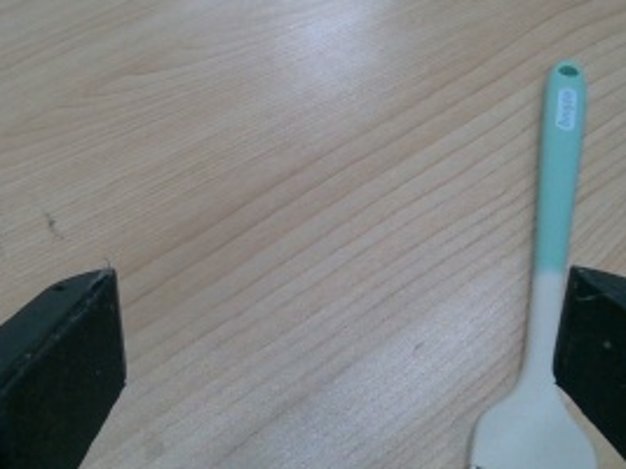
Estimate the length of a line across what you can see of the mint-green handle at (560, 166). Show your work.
Actual span ≈ 1.3 cm
Edge pixels: (541, 165), (578, 168)
Span in the image = √((578 - 541)² + (168 - 165)²) = 37 px
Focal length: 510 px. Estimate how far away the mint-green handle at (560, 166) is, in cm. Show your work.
Depth = focal length × actual span / span in the image = 510 × 1.3 / 37 = 17.9 cm
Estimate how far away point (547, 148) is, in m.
0.19
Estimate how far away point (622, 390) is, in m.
0.08
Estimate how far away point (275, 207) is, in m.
0.19
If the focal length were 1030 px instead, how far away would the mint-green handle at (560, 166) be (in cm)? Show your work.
Depth = focal length × actual span / span in the image = 1030 × 1.3 / 37 = 36.2 cm
